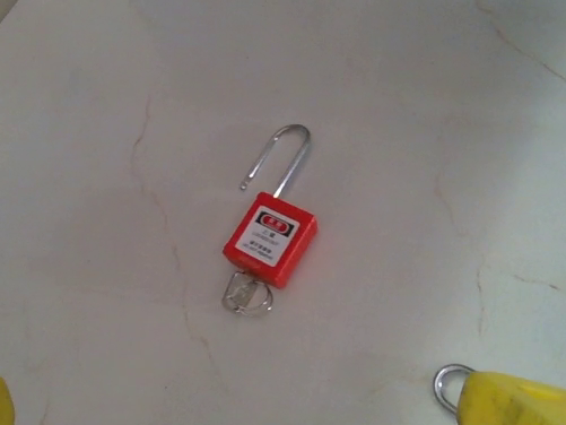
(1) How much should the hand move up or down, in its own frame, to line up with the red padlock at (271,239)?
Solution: down: 42 millimetres
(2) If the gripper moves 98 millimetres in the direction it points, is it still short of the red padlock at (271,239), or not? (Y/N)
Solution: Y
